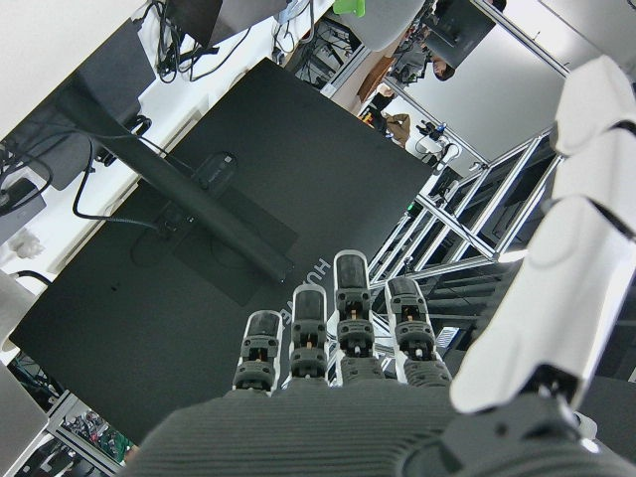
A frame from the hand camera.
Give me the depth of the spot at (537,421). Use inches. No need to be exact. Looks like 3 inches.
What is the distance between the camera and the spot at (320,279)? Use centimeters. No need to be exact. 61 centimeters, roughly.
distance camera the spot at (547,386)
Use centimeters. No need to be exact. The depth is 8 centimeters.
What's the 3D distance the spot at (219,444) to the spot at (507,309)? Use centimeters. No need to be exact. Approximately 6 centimeters.
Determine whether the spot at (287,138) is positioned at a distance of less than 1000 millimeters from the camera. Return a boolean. True
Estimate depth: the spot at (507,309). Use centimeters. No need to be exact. About 9 centimeters from the camera.
